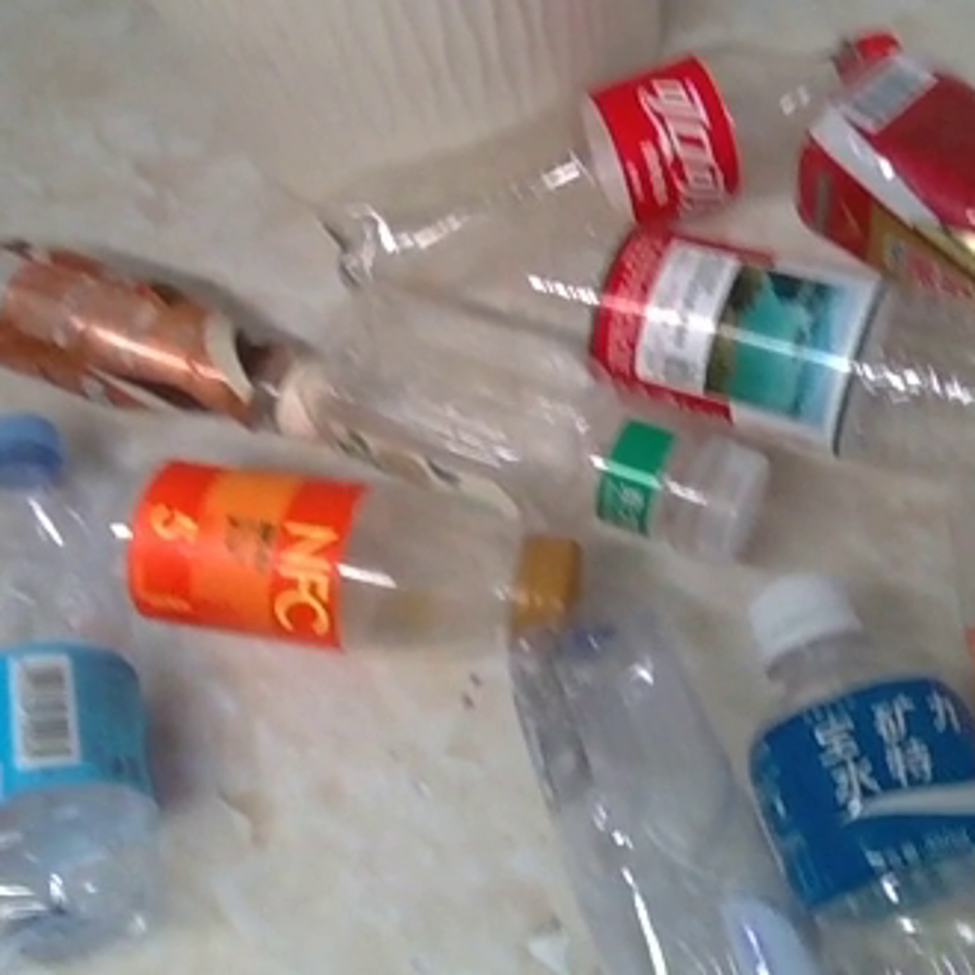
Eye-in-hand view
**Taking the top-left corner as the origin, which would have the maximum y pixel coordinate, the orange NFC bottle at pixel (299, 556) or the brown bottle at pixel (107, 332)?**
the orange NFC bottle

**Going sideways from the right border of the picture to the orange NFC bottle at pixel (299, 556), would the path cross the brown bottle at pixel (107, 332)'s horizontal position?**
no

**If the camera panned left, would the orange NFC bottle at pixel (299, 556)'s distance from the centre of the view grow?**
no

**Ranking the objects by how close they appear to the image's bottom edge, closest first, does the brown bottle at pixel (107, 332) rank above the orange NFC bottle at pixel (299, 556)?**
no

